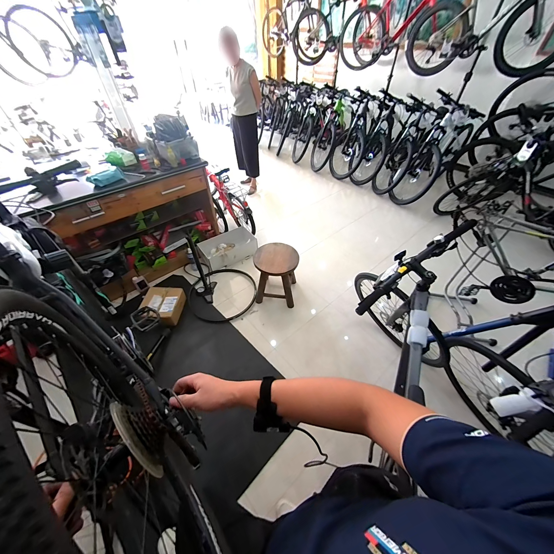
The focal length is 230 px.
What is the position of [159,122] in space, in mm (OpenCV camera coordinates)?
(-871, -1147, 1731)

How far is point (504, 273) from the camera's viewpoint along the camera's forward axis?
1.373 m

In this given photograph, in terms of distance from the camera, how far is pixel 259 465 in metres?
1.259

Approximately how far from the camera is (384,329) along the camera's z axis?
176.0cm

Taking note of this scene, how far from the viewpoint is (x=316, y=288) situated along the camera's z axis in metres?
2.084

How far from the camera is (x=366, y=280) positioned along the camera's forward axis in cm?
149.3

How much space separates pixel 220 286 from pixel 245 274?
0.252m

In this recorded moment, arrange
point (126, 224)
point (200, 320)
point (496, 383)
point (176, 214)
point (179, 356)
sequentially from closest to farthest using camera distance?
point (496, 383), point (179, 356), point (200, 320), point (126, 224), point (176, 214)

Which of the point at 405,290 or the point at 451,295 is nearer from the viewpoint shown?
the point at 405,290

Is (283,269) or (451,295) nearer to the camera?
(283,269)

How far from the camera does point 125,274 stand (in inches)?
77.24

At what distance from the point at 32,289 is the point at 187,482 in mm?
608

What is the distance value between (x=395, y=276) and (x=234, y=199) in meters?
1.814

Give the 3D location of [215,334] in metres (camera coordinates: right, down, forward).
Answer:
(-0.465, 0.432, 1.765)

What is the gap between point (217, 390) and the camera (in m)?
0.431

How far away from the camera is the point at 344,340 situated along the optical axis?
177.0 centimetres

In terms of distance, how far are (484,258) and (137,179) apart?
249.2 centimetres

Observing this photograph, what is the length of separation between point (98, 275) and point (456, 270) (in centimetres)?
290.5

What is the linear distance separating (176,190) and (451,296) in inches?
96.17

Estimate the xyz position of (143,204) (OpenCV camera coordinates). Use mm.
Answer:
(-1037, -562, 1820)

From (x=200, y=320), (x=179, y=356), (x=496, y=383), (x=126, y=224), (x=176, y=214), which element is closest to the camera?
(x=496, y=383)

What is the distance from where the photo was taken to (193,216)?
7.942 feet

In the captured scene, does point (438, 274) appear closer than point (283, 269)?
No
